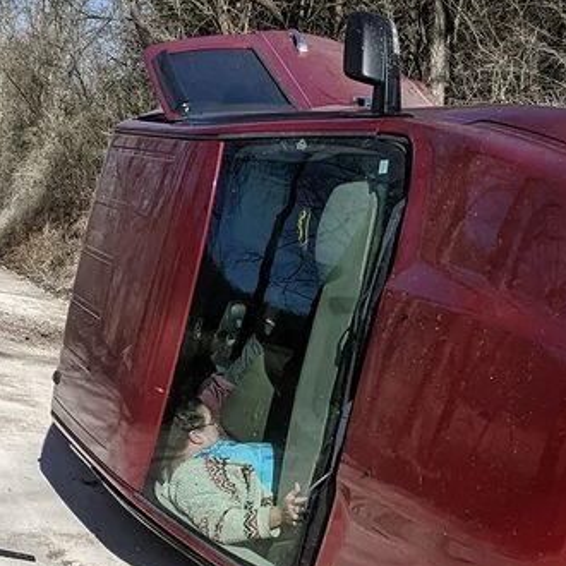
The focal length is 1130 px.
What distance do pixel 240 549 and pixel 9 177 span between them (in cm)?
2434

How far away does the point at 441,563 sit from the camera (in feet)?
10.7

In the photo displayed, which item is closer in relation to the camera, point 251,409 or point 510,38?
point 251,409

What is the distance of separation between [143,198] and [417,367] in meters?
2.43

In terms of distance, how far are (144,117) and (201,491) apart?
9.34 ft

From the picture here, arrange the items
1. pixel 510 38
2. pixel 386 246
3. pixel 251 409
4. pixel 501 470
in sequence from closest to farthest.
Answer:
pixel 501 470 < pixel 386 246 < pixel 251 409 < pixel 510 38

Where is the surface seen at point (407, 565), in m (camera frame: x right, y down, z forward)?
(0.38, 0.85, 3.37)

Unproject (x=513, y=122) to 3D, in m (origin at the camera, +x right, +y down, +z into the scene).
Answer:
(0.74, -0.51, 3.66)

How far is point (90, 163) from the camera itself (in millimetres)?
17982

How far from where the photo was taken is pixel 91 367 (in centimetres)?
557

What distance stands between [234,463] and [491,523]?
1515mm

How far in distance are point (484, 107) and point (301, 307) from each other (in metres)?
0.97

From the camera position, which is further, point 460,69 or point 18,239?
point 18,239

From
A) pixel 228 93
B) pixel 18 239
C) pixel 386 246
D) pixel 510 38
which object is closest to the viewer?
pixel 386 246

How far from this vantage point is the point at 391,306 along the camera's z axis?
11.8ft

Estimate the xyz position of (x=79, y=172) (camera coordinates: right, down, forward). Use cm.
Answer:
(-324, -175, 1840)

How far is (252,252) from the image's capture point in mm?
4501

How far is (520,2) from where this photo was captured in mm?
13239

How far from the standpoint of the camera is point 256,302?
445cm

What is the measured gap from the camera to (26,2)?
27.5 m

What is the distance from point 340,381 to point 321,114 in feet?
4.25

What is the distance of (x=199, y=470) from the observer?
453cm

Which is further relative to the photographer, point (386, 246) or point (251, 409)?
point (251, 409)
